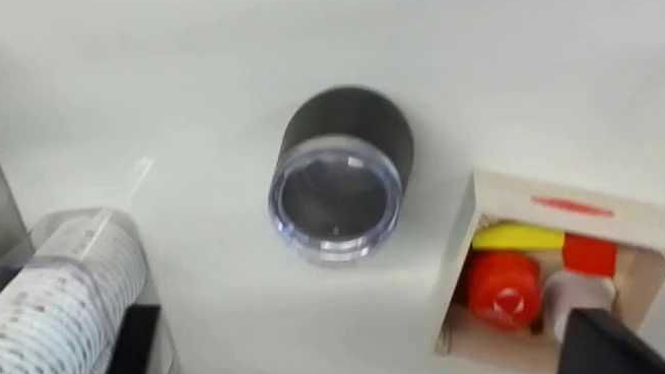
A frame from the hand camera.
Tell me the distance from the viewpoint to pixel <161, 9>. Reply in plain English.
Estimated at 512 mm.
Distance from pixel <130, 283> to pixel <161, 9>? Reply in plain English.
The distance is about 208 mm.
From the camera, how far is pixel <53, 37>? Reply in plain English.
I'd say 533 mm.
camera to pixel <72, 291> distance pls
Reply in plain English.
Approximately 487 mm.
What depth would a depth sensor at the camera report for pixel <468, 317>? Reply in plain English.
About 536 mm from the camera.
Tell me the distance between pixel <531, 258> and pixel <72, 291>. Reply in plain English.
It comes to 311 mm.
What's the z-distance of pixel <531, 258> from the camera? Reply in plain English.
Pixel <531, 258> sits about 522 mm away.
